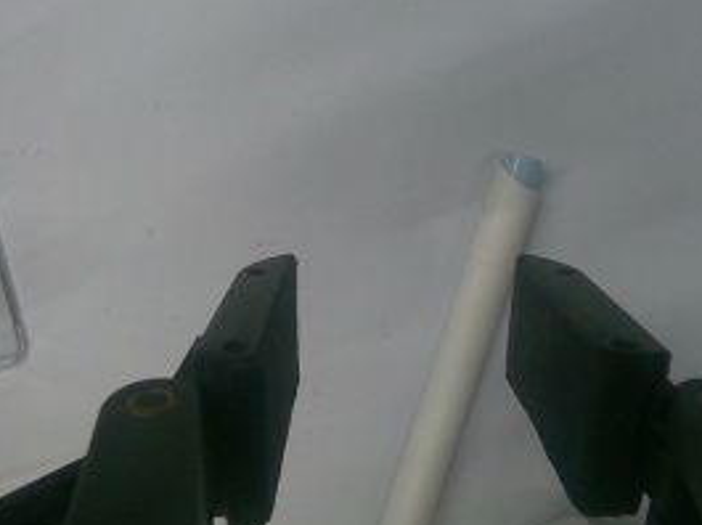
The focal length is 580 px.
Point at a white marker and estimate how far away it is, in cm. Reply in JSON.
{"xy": [459, 372], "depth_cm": 15.1}
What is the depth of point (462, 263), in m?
0.150
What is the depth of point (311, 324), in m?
0.164
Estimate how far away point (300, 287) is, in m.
0.164
